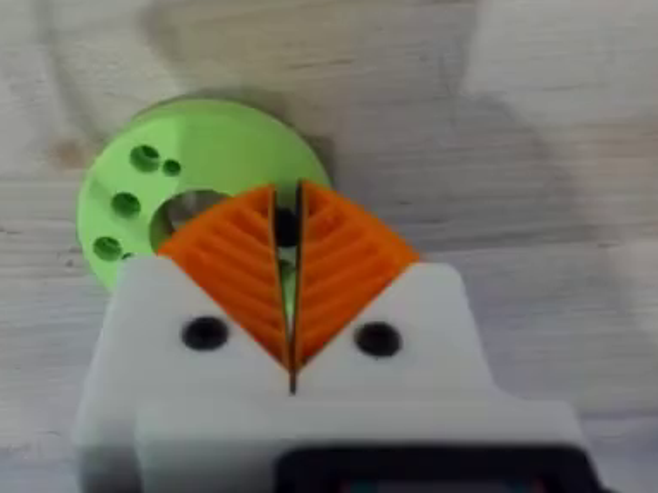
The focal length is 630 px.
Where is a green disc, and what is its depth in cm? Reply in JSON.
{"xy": [196, 146], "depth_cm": 19.9}
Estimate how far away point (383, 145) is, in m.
0.217
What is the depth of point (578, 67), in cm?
20.3
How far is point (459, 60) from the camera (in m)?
0.204
